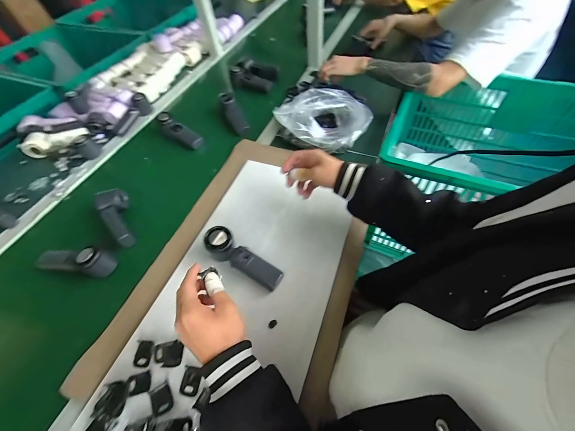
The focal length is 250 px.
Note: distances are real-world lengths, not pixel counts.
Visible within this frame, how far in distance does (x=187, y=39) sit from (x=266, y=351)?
1274mm

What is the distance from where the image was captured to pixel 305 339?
0.49 metres

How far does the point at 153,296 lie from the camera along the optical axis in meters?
0.65

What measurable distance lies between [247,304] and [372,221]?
289 mm

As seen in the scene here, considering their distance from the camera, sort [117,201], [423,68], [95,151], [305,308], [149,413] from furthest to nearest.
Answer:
[95,151] > [423,68] > [117,201] > [305,308] > [149,413]

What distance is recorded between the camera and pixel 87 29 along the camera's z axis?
1249 mm

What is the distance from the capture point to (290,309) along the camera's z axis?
51.1 centimetres

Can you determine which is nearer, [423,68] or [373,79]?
[423,68]

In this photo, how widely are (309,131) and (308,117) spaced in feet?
0.19

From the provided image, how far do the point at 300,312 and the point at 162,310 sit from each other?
25.7cm

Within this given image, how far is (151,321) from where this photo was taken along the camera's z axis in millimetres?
441

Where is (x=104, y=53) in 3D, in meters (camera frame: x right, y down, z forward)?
(-0.981, -0.866, 1.353)

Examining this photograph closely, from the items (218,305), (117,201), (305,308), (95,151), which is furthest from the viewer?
(95,151)

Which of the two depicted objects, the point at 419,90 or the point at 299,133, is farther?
the point at 419,90

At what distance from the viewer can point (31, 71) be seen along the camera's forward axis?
1257mm

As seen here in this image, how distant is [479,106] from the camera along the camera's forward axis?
793 millimetres

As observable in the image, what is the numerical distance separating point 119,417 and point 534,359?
492 millimetres

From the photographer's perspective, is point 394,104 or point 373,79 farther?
point 394,104

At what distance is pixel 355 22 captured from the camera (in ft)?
2.97

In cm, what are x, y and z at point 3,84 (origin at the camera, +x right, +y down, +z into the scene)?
(-112.9, -52.2, 100.5)

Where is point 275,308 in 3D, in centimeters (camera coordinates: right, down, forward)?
(-2.3, 18.6, 50.8)

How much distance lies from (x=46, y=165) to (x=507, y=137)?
1.48 m

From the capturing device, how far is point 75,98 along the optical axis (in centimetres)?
78.0
